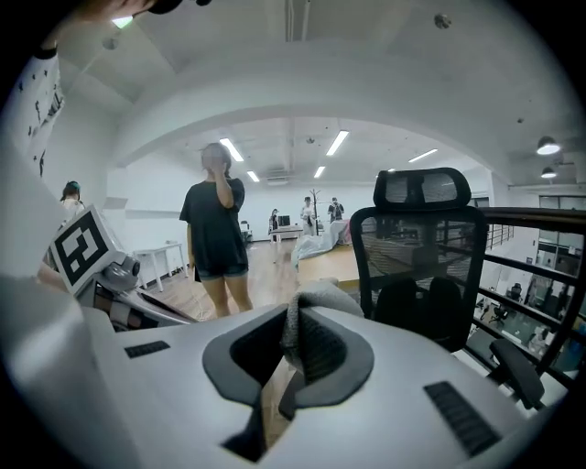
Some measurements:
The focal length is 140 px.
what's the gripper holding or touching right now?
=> a grey cloth
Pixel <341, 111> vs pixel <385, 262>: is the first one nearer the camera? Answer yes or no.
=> no
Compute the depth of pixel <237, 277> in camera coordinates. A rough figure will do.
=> 0.9 meters
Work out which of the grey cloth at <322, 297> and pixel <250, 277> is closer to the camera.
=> the grey cloth at <322, 297>
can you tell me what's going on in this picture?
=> it's a fisheye view of a bright white office-like room, with a gripper in front, a person in a dark t-shirt and shorts standing nearby, a black mesh chair on the right and a few people in the background.
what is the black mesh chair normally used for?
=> it's normally used for sitting on, like when working at a desk.
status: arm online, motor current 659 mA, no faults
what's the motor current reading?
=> the motor current is 659 mA.
